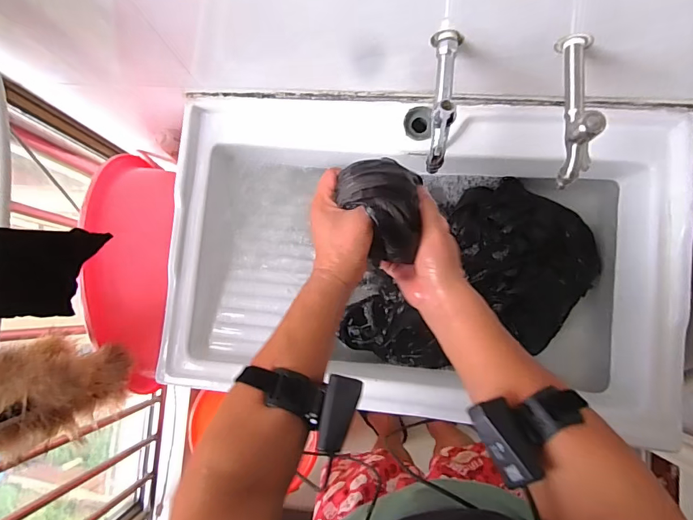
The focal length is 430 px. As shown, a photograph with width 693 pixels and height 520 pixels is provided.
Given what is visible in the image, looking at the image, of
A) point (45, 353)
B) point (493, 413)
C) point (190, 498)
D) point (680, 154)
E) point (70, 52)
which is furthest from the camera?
point (70, 52)

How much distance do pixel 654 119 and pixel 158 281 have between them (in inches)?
36.59

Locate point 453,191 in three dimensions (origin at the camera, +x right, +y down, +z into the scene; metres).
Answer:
(0.194, -0.126, 0.797)

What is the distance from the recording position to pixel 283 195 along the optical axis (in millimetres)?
810

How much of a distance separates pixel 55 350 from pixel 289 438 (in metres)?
0.482

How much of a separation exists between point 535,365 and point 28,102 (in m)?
0.990

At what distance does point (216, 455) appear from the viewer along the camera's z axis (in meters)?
0.352

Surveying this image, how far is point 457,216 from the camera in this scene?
78.2 centimetres

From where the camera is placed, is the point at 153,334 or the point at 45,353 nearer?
the point at 45,353

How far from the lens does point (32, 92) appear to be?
0.787m

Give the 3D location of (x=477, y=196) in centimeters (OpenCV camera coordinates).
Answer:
(24.3, -11.9, 82.0)

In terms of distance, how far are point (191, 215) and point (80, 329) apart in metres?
0.293

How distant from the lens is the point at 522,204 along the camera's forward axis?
2.608 ft

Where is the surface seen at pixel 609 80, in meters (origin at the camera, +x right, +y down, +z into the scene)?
(0.410, -0.282, 0.695)

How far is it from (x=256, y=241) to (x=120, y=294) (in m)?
0.285

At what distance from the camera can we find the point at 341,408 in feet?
1.334

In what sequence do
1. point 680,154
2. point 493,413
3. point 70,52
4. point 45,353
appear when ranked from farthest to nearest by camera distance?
point 70,52, point 680,154, point 45,353, point 493,413

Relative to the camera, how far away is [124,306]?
2.653 ft

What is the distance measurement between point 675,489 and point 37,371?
1765mm

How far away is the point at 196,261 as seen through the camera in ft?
2.449

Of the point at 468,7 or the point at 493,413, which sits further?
the point at 468,7

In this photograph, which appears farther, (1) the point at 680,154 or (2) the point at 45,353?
(1) the point at 680,154

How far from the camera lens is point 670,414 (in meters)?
0.677
